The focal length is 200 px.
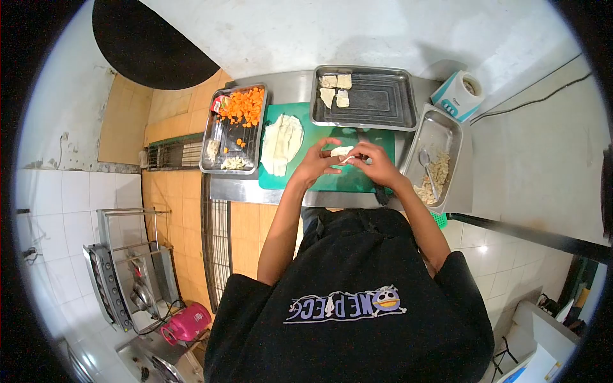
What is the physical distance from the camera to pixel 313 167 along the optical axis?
1.454 ft

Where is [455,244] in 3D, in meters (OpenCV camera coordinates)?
(1.143, 0.419, 1.288)

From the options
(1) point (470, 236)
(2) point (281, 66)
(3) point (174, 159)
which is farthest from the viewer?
(3) point (174, 159)

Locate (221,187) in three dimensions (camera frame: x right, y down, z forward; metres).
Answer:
(-0.350, -0.024, 0.662)

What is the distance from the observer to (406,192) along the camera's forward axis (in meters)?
0.43

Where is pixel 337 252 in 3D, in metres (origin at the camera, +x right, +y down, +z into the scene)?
(0.037, 0.106, 0.342)

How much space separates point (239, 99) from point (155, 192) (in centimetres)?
188.4

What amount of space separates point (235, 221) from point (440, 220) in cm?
156.1

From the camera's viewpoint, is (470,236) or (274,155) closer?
(274,155)

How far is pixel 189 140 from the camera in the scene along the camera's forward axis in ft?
5.38

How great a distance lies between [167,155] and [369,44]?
84.54 inches

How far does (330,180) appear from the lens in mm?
604

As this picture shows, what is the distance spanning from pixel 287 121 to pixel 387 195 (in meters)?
0.40

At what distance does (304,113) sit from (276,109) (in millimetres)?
103

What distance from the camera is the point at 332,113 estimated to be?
594mm

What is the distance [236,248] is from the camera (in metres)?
1.52

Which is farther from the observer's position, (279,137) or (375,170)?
(279,137)

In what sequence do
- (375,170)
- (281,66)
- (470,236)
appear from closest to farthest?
(375,170), (281,66), (470,236)

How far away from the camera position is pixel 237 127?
0.66 m

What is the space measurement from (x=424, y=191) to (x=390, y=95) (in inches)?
13.72

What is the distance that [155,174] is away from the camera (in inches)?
65.19

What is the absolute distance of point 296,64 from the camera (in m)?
0.57
